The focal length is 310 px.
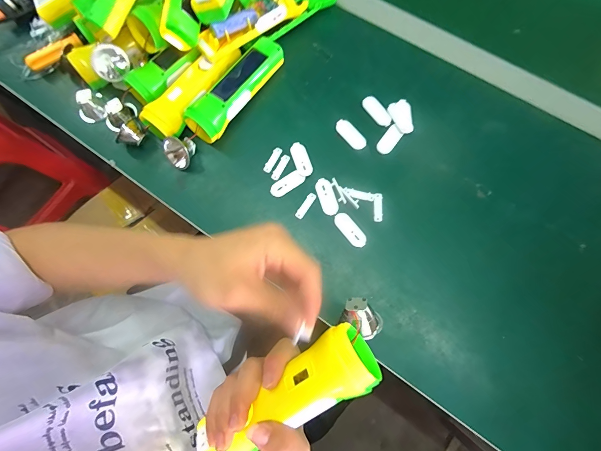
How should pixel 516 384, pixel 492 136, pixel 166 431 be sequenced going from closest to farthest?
pixel 166 431
pixel 516 384
pixel 492 136

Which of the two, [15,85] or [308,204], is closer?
[308,204]

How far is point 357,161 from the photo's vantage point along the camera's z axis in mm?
413

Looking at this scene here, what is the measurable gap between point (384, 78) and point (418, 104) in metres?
0.061

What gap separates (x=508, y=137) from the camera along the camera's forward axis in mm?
413

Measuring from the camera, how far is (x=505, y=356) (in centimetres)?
35.1

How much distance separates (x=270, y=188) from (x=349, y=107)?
0.161m

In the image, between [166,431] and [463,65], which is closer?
[166,431]

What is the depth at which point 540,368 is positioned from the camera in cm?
34.4

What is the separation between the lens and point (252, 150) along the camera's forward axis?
0.422 m

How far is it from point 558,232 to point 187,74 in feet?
1.721

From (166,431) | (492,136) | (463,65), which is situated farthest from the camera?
(463,65)

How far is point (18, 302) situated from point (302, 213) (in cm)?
30.1

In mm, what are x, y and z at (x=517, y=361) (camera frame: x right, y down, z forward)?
(245, 153, 348)

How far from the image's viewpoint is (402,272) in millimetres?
377

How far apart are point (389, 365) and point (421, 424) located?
0.850 meters

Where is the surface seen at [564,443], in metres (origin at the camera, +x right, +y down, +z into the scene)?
(0.280, 0.231, 0.327)

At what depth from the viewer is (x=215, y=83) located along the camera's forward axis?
0.417 metres

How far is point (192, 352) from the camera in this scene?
0.375 metres

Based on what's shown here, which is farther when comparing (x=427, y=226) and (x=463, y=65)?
(x=463, y=65)

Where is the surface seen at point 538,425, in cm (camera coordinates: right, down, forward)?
(25.6, 21.5, 33.2)

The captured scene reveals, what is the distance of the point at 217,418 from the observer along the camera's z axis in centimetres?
24.6

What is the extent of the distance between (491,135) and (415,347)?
0.972 feet
